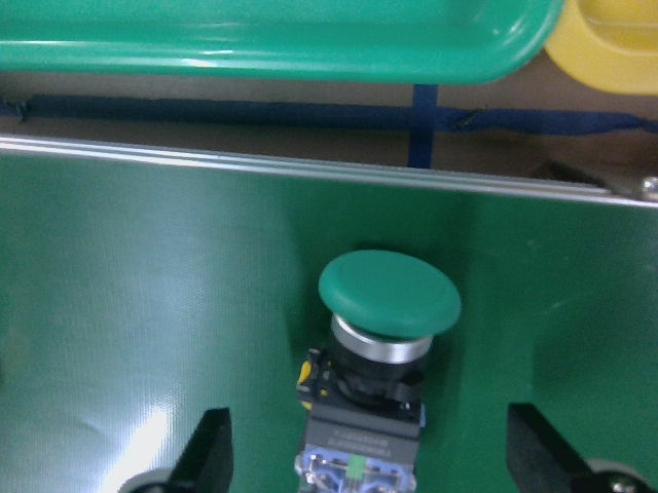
[INFO] the green tray near (257, 46) alignment move from the tool axis: 4 cm to the left, then 13 cm up
[INFO] the green tray near (257, 46) z-depth: 17 cm
